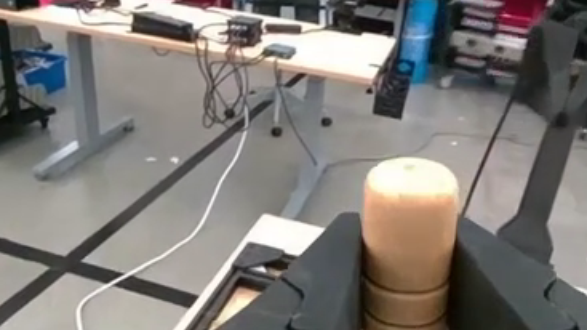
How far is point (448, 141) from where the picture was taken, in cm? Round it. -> Approximately 342 centimetres.
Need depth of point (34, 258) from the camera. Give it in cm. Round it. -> Approximately 213 centimetres.
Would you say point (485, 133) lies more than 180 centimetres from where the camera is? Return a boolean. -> True
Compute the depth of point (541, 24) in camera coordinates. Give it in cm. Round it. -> Approximately 31 centimetres.
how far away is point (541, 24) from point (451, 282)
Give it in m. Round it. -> Approximately 0.28 metres.
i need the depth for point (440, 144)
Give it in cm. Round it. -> Approximately 336 centimetres.
